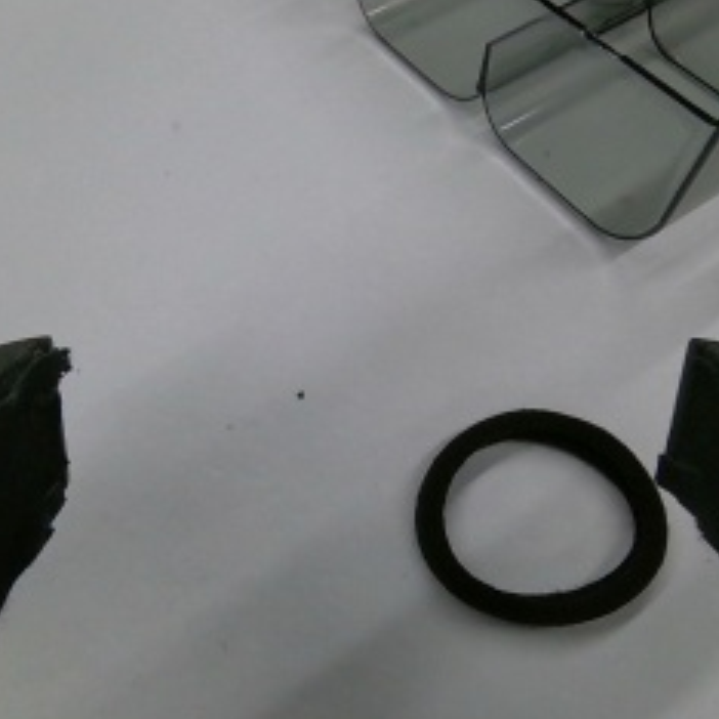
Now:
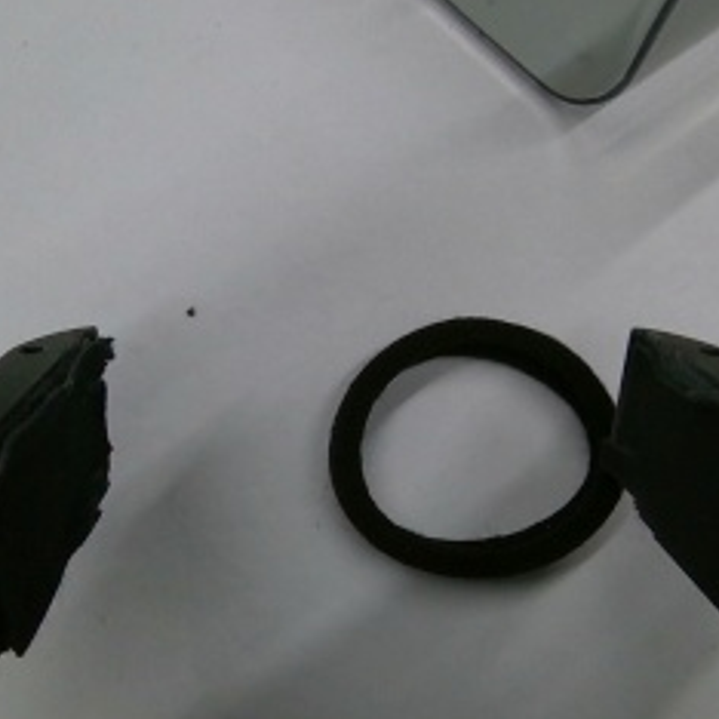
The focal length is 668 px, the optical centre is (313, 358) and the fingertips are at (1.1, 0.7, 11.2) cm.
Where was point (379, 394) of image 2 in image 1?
[458, 468]
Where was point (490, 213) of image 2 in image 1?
[548, 325]
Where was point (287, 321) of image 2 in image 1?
[379, 405]
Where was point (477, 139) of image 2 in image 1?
[535, 264]
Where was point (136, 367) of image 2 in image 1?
[252, 437]
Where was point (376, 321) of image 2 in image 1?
[454, 408]
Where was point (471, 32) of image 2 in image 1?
[532, 177]
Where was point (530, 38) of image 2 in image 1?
[581, 184]
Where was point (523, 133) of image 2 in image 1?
[574, 261]
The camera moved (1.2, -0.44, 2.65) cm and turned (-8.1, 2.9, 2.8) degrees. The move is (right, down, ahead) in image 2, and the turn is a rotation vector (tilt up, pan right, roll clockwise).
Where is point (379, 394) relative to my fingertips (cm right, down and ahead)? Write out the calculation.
Same point in image 1: (458, 468)
Lens distortion: small
Without the rotation = (458, 468) rotated by (8.1, -2.9, -2.8) degrees = (424, 366)
Parallax in x = 424 - 379 = 45 px
Pixels from centre = 424 - 313 = 111 px
Depth = (focal length * move right - pixels from centre * move ahead) / parallax = (668 * 1.2 - 111 * 2.65) / 45 = (801.6 - 294.15) / 45 = 507.45 / 45 = 11.3 cm
Right of the camera = (x - centre x) * depth / focal length = (379 - 313) * 11.3 / 668 = 1.1 cm
Down from the camera = (y - centre y) * depth / focal length = (394 - 358) * 11.3 / 668 = 0.6 cm
From the fingertips = (right, down, depth) - fingertips = (1.1, 0.6, 11.3) - (1.1, 0.7, 11.2) = (0.0, -0.1, 0.1) cm
Between the fingers? yes
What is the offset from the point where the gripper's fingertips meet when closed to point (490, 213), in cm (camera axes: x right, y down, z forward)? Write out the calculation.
Same point in image 1: (548, 325)
Lens distortion: small, but the point shifts too little to triangulate reliably
Depth by eye ~ 12.8 cm
Right of the camera = (x - centre x) * depth / focal length = (490 - 313) * 12.8 / 668 = 3.4 cm
Down from the camera = (y - centre y) * depth / focal length = (213 - 358) * 12.8 / 668 = -2.8 cm
From the fingertips = (right, down, depth) - fingertips = (3.4, -2.8, 12.8) - (1.1, 0.7, 11.2) = (2.3, -3.5, 1.6) cm
Between the fingers? no
